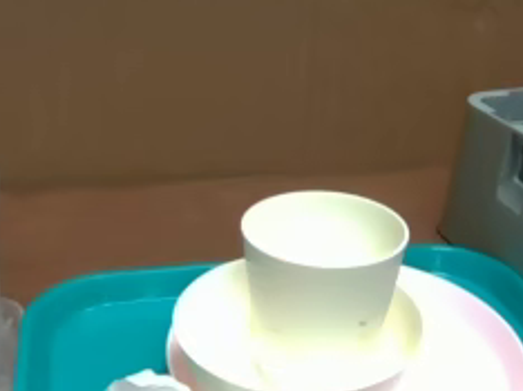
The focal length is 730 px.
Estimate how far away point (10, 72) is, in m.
0.540
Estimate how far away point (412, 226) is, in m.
0.557
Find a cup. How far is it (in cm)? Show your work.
Pixel: (325, 266)
Opposite edges: (246, 269), (398, 269)
Span in the image = 398 − 246 = 152 px
Actual span ≈ 6.7 cm
Distance from the camera = focal length × actual span ÷ span in the image = 730 × 6.7 ÷ 152 = 32.2 cm
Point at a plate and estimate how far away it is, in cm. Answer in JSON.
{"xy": [477, 367], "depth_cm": 38.6}
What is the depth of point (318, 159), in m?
0.636
